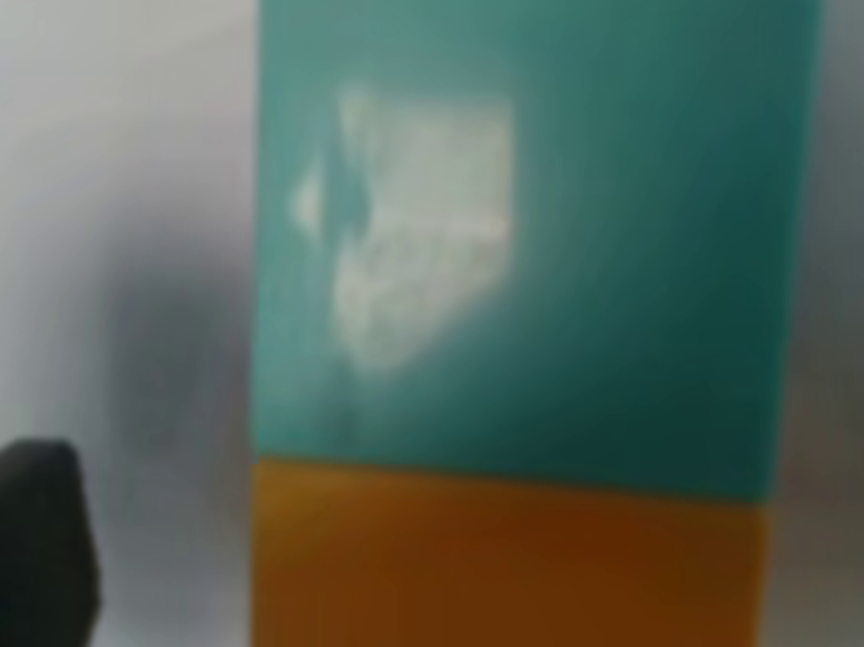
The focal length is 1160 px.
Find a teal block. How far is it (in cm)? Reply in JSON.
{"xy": [541, 191], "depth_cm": 9.3}
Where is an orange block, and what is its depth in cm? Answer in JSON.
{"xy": [514, 564], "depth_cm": 9.8}
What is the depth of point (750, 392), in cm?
9.4
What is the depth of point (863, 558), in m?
0.129
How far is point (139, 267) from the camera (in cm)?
13.2
